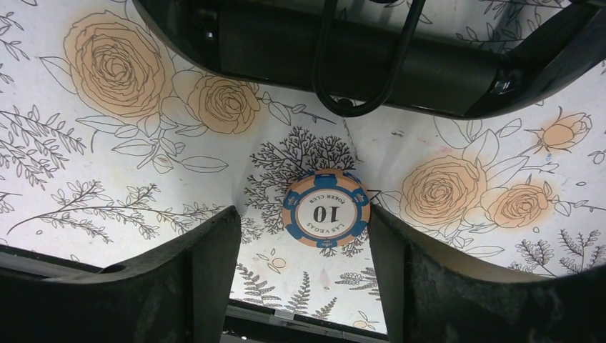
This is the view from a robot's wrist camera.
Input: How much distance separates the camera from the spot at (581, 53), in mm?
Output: 85 millimeters
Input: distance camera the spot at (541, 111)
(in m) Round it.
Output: 0.13 meters
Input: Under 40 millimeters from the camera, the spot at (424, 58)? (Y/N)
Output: N
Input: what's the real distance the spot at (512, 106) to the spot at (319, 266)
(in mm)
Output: 117 millimeters
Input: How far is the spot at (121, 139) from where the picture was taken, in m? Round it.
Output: 0.13 meters
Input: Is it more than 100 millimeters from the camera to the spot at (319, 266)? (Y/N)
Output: Y
